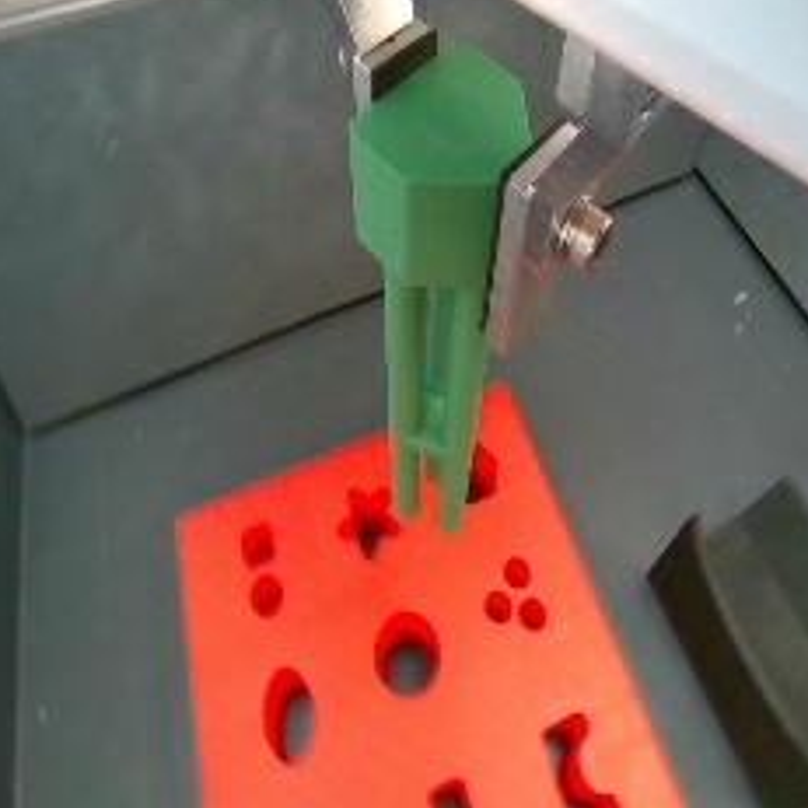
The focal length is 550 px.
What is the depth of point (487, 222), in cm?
12.3
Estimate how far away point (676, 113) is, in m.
0.527
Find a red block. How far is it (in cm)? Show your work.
Pixel: (302, 582)
Edges: (197, 754), (593, 596)
Size in pixels = sqrt((593 - 197)**2 + (754 - 596)**2) = 426 px
Real size ~ 23.0 cm
Distance = focal length * real size / size in pixels = 550 * 23.0 / 426 = 29.7 cm
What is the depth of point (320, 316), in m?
0.481
